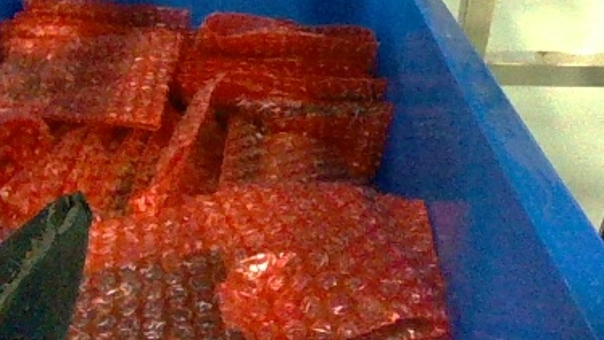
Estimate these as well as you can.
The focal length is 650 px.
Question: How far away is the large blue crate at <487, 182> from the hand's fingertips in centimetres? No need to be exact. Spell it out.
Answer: fourteen centimetres

